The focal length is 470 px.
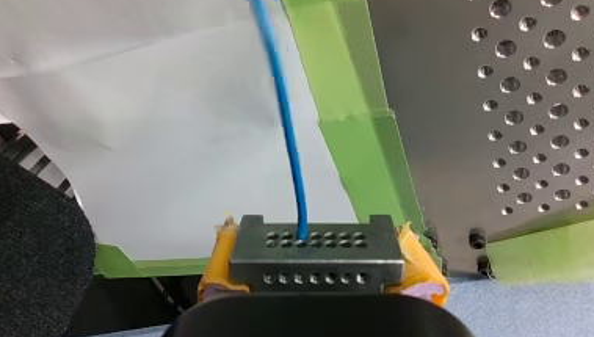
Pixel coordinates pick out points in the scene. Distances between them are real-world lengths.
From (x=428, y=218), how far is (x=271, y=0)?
169 mm

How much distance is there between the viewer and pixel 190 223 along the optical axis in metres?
0.382

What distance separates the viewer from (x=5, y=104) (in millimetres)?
363

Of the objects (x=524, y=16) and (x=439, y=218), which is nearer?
(x=524, y=16)

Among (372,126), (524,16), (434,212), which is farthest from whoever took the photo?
(434,212)

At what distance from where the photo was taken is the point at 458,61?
0.735 feet

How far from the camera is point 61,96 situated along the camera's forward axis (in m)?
0.333

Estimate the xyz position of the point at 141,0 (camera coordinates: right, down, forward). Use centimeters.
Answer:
(-8.1, -8.8, 25.3)

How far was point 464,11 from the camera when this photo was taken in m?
0.207

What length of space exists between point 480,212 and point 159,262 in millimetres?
290

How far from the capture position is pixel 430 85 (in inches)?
9.32

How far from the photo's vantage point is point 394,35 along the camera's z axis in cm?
22.3

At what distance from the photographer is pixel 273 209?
33.7 cm

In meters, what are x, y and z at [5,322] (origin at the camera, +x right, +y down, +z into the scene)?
(-0.222, 0.117, 0.363)

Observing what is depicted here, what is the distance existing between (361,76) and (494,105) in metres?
0.068

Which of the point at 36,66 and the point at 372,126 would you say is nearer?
the point at 372,126

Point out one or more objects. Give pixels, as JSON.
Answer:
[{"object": "blue cable", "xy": [287, 134]}]

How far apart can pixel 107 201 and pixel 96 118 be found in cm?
9.6
